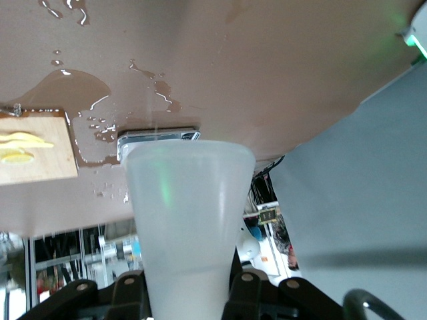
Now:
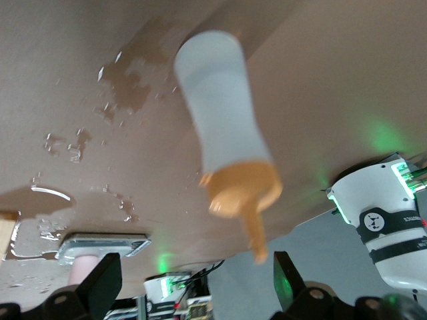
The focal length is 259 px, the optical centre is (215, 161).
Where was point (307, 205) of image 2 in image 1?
[376, 65]
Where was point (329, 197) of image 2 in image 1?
[408, 42]
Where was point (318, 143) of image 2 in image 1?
out of view
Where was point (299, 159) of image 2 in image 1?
out of view
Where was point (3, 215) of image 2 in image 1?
[50, 111]
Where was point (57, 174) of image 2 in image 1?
[74, 49]
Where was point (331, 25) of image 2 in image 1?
out of view
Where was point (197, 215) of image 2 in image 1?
[242, 93]
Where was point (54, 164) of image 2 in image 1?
[64, 34]
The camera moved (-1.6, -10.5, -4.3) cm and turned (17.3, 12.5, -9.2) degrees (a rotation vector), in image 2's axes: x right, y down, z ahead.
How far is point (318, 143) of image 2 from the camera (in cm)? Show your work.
Same point in image 1: out of view, so can't triangulate
Estimated depth ~ 45.4 cm
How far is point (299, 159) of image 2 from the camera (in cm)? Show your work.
Same point in image 1: out of view, so can't triangulate
Estimated depth ~ 49.3 cm
